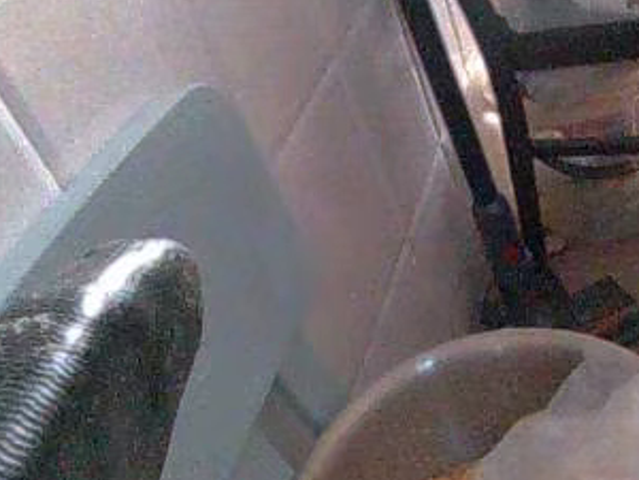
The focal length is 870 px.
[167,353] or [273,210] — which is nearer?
[167,353]

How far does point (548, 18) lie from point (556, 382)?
0.428 meters

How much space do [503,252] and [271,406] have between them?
1.494 ft

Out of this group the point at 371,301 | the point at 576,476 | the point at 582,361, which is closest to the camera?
the point at 576,476

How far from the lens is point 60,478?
0.068 metres

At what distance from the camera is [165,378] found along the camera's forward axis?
0.313 ft

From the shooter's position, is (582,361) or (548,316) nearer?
(582,361)

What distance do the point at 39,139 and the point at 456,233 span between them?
58.7cm

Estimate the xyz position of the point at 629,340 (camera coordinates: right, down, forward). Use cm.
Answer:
(36.0, 11.7, 97.6)

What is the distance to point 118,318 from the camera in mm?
83

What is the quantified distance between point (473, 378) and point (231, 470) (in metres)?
0.196

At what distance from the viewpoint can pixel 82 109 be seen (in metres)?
0.533

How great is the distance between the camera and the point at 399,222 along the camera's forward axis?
0.888m

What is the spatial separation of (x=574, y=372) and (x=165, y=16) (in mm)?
373

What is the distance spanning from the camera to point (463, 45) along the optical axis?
98.8cm

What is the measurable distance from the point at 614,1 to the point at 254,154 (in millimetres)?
428

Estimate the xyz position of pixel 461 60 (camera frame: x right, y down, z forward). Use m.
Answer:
(0.164, -0.207, 0.991)

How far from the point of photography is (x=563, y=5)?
2.826ft

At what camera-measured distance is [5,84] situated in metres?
0.488

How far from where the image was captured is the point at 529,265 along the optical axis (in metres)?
1.033

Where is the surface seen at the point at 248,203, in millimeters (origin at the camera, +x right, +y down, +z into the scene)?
(-49, -26, 624)

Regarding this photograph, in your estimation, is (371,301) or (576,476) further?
(371,301)

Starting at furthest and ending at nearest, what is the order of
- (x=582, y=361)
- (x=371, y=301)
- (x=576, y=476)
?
1. (x=371, y=301)
2. (x=582, y=361)
3. (x=576, y=476)
